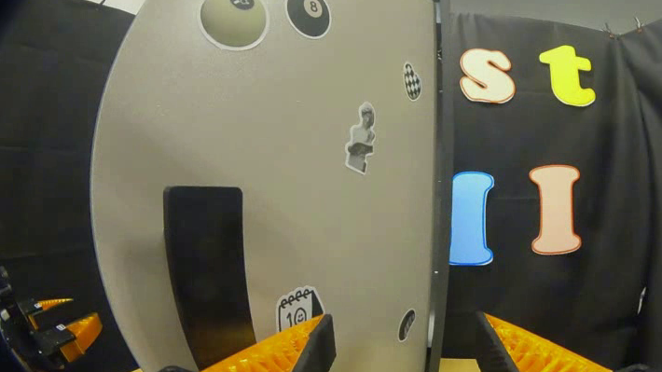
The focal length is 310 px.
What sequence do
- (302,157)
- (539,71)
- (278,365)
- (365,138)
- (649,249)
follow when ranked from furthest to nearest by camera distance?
(539,71), (649,249), (365,138), (302,157), (278,365)

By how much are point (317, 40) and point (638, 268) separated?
0.971 metres

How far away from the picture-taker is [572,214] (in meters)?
0.600

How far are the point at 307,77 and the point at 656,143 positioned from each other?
0.964 metres

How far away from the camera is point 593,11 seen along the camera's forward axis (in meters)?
0.618

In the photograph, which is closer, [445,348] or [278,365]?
[278,365]

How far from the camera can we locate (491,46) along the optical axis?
0.764m

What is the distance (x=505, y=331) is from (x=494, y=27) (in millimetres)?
1072

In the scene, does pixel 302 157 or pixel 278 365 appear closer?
pixel 278 365

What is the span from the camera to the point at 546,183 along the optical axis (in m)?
0.641

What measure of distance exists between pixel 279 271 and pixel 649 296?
96.3 cm

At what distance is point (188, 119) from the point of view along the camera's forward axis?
0.438ft

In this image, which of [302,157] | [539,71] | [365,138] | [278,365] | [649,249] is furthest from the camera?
[539,71]

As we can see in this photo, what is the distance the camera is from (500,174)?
2.274ft

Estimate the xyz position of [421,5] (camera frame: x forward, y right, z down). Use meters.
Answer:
(0.327, 0.106, -0.286)

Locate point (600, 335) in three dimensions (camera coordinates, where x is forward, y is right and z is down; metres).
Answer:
(0.493, 0.755, 0.510)

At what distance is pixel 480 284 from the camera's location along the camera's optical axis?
0.678 meters

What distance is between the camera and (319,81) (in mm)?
200

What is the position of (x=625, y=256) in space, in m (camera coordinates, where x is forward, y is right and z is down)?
(0.497, 0.794, 0.224)

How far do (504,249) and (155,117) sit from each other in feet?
2.612

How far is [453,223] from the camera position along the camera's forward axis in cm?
71.2

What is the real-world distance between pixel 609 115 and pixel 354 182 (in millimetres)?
894

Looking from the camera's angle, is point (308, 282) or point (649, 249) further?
point (649, 249)
